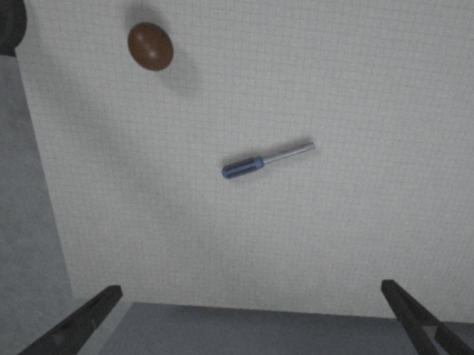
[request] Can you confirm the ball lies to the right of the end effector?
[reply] no
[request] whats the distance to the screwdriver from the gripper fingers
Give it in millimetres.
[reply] Something like 244 mm.
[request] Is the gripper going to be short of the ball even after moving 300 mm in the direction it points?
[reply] no
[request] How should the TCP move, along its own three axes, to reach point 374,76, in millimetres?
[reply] The fingertips need to go 124 mm to the right, 96 mm up and 258 mm forward.
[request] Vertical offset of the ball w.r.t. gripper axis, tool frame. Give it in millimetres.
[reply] About 118 mm up.
